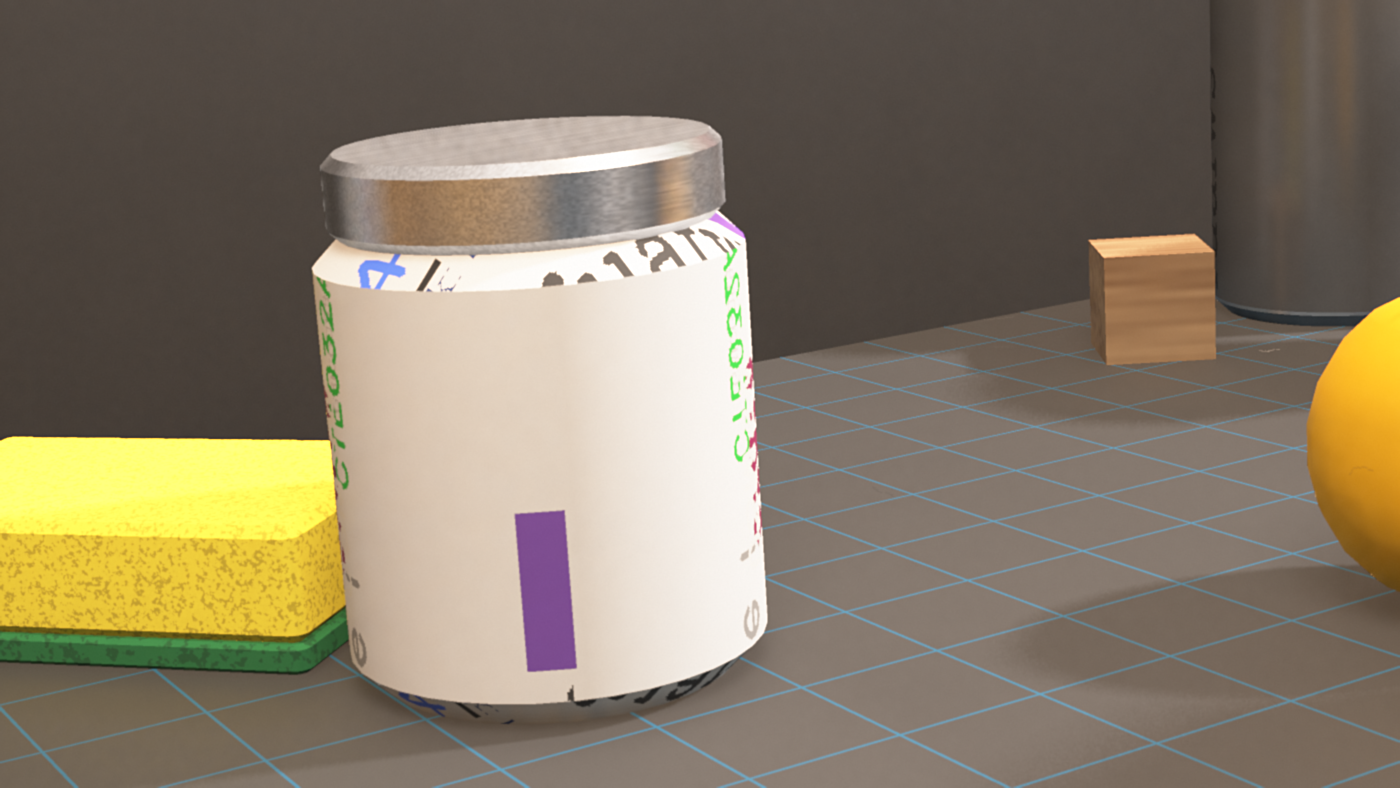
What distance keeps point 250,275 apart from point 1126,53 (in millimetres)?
456

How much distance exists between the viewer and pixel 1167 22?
1.150m

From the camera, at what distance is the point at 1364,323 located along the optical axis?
43.3 cm

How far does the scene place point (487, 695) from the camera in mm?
401

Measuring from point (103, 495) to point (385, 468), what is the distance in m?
0.092

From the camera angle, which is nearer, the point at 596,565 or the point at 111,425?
the point at 596,565

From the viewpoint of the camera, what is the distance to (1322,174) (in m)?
0.672

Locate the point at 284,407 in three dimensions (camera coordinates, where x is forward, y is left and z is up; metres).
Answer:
(0.944, 0.167, -0.005)

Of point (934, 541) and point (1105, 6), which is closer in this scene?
point (934, 541)

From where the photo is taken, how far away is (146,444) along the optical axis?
506 mm

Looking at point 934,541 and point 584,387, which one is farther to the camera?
point 934,541

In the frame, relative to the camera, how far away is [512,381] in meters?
0.387

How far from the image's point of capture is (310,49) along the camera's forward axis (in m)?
0.925

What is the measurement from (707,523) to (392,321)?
0.065 metres

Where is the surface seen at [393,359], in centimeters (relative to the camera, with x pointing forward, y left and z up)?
(39.3, 5.1, 0.6)

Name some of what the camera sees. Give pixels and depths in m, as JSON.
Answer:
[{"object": "block", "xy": [1152, 299], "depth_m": 0.649}]

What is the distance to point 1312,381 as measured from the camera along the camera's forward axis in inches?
24.41

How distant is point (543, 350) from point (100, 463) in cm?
14.7
